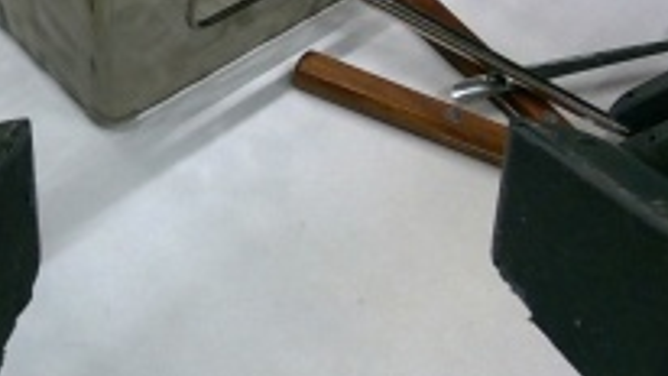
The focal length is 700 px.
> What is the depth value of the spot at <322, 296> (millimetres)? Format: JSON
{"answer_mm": 223}
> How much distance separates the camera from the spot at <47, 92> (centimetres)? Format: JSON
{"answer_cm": 24.4}
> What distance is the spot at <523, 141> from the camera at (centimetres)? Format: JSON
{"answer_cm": 9.8}
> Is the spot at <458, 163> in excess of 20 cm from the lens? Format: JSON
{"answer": true}
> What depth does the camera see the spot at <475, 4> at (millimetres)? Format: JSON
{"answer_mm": 335}
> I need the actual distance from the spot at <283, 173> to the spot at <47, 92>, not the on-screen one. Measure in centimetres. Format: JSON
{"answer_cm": 9.2}
